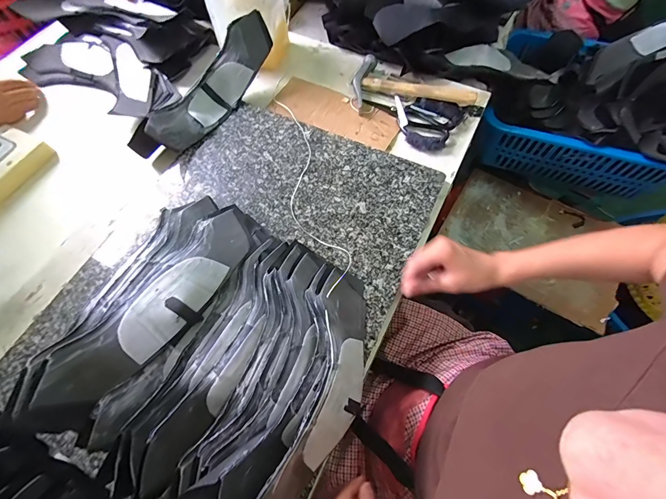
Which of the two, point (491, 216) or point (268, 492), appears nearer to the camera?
point (268, 492)

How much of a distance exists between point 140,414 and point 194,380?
0.197ft

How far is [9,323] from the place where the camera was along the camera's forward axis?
1.569 feet

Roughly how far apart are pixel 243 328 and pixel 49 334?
0.29m

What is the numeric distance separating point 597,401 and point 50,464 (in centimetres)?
56.0

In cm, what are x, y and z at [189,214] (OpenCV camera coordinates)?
(-20.5, -5.0, 45.8)

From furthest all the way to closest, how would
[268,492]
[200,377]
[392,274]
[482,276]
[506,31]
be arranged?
1. [506,31]
2. [392,274]
3. [482,276]
4. [200,377]
5. [268,492]

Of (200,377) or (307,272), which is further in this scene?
(307,272)

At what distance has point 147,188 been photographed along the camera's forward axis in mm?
569

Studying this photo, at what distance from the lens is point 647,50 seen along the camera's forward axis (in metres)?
0.63

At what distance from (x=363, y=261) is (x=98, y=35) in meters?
0.78

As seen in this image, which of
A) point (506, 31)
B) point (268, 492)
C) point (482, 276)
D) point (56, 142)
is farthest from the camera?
point (506, 31)

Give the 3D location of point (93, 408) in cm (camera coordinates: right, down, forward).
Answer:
(-27.1, 18.1, 36.5)

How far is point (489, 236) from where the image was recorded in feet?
2.86

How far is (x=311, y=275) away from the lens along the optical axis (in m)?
0.45

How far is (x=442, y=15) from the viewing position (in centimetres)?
61.7

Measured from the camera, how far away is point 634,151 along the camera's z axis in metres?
0.71

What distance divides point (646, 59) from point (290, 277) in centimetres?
81.0

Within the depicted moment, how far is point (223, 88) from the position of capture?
607 mm

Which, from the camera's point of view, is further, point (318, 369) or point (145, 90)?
point (145, 90)

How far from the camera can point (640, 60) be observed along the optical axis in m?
0.64

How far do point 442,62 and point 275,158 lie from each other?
0.42m

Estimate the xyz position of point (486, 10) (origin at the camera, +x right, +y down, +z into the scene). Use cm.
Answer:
(31.4, -48.9, 65.6)
